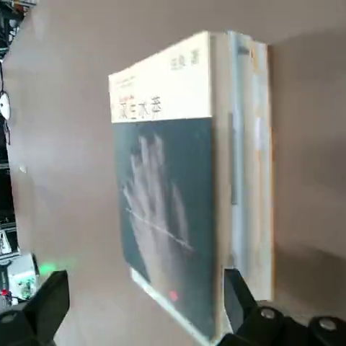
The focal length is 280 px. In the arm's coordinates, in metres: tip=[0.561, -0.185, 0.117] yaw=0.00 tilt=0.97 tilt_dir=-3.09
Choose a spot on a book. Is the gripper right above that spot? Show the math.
Book: at (192, 165)
Where the gripper would land: (225, 246)
Offset right in the image ~ -0.020 m
Offset up in the image ~ 0.054 m
Image right, in the arm's axes = (cos(yaw), sin(yaw)) = (cos(0.00), sin(0.00)) = (1.000, 0.000)
Image up, in the arm's axes = (-sin(yaw), cos(yaw)) = (0.000, 1.000)
Move = offset right * image right + offset up * image up = -0.020 * (1.000, 0.000) + 0.054 * (0.000, 1.000) = (-0.020, 0.054) m
New position = tip + move = (0.561, -0.185) + (-0.020, 0.054) = (0.541, -0.131) m
Length of the move = sqrt((-0.020)**2 + 0.054**2) = 0.058 m
Lined up (within 0.02 m)? 0.058 >= 0.02, so no
